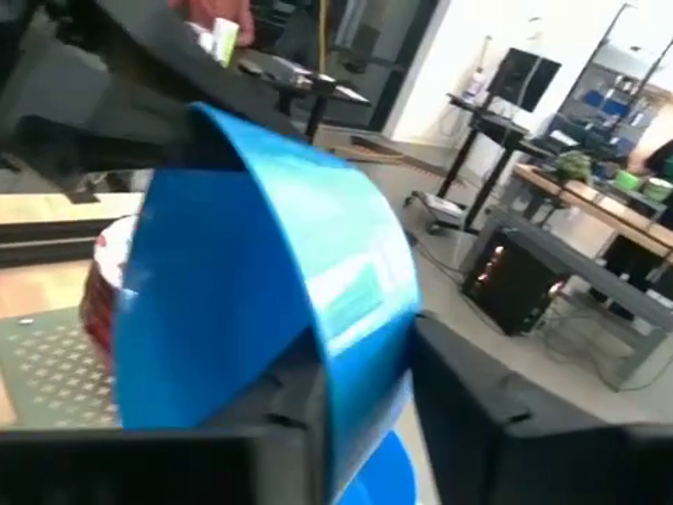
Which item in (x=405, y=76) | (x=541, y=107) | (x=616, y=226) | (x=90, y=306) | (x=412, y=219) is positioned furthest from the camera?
(x=405, y=76)

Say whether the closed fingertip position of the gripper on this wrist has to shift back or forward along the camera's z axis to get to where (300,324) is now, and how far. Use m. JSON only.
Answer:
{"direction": "forward", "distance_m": 0.040}

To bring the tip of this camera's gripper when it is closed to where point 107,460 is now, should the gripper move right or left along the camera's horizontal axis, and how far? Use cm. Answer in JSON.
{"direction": "left", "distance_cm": 2.7}

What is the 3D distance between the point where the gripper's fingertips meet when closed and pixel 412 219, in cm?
365.3

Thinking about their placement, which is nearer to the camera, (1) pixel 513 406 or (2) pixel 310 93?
(1) pixel 513 406

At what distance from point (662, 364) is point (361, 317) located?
3.83 meters

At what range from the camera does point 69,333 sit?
36.2cm

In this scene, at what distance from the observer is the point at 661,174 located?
3074mm

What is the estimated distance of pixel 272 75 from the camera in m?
2.61

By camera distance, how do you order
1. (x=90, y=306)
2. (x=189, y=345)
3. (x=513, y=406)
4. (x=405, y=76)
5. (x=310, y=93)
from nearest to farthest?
(x=513, y=406)
(x=189, y=345)
(x=90, y=306)
(x=310, y=93)
(x=405, y=76)

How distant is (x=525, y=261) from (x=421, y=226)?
1.10 metres

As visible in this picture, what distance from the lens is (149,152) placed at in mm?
129

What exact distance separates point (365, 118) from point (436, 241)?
5.798 feet

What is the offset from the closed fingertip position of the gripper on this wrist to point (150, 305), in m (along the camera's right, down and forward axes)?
(-0.078, 0.000, 0.056)

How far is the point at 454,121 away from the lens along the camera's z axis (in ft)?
16.05

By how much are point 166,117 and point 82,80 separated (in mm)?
22

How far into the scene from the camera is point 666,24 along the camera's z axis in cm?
381.5

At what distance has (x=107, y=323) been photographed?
0.28 m

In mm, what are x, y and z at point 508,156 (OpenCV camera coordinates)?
(1293, -725, 3434)

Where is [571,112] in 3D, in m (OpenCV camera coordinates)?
(2.057, -1.224, 3.985)

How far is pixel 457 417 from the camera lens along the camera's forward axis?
0.07 meters

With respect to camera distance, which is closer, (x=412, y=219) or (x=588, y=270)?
(x=588, y=270)

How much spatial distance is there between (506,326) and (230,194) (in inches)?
112.23

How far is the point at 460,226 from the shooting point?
3.62m

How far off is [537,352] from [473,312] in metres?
0.42

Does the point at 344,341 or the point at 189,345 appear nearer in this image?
the point at 344,341

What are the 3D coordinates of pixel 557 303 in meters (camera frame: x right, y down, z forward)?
(1.423, 0.330, 2.934)
